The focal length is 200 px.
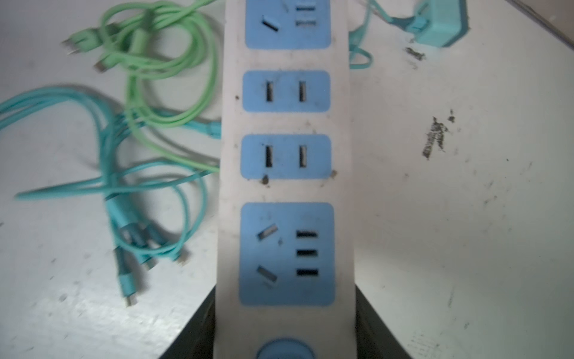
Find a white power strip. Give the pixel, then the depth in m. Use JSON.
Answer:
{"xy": [285, 156], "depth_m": 0.076}

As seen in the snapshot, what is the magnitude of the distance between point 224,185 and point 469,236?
276 millimetres

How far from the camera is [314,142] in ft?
0.253

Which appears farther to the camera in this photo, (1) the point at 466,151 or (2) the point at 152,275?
(1) the point at 466,151

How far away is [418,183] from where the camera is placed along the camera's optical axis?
21.4 centimetres

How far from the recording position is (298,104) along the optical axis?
0.078 meters

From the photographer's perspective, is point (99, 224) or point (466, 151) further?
point (466, 151)

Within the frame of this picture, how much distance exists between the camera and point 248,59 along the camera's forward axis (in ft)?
0.262

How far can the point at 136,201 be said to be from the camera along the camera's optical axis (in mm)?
156

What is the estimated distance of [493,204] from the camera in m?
0.234

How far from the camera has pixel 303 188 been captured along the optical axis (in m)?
0.075

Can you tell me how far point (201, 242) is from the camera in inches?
6.44

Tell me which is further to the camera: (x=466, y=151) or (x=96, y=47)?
(x=466, y=151)

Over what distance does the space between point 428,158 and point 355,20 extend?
6.29 inches

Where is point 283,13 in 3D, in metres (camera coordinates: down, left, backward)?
(-0.061, 0.001, -0.081)

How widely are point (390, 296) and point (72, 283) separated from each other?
0.263 m

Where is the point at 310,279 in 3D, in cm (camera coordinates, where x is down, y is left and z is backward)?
(3.5, -0.9, -7.2)

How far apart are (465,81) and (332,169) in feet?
0.911
